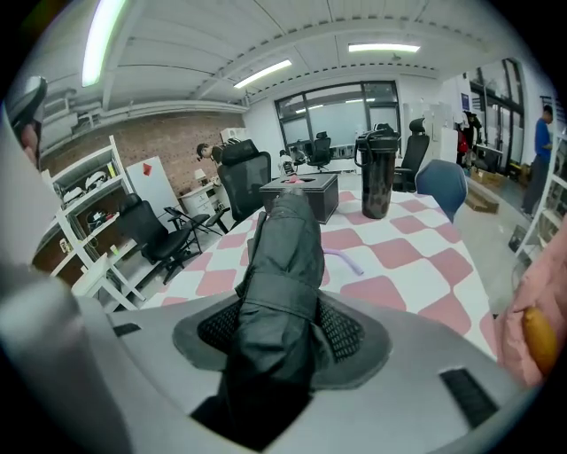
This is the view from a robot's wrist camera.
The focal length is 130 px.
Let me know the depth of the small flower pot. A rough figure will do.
I can't find the small flower pot in this picture.
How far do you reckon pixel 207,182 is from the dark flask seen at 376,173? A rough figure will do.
332 cm
